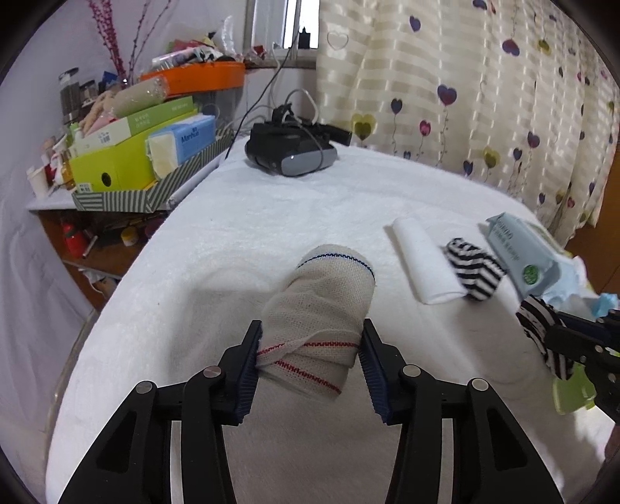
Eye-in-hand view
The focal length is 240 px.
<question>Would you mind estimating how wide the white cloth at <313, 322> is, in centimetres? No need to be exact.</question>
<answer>Approximately 4 cm</answer>
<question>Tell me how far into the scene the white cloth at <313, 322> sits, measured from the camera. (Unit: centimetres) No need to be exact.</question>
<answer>Approximately 9 cm</answer>
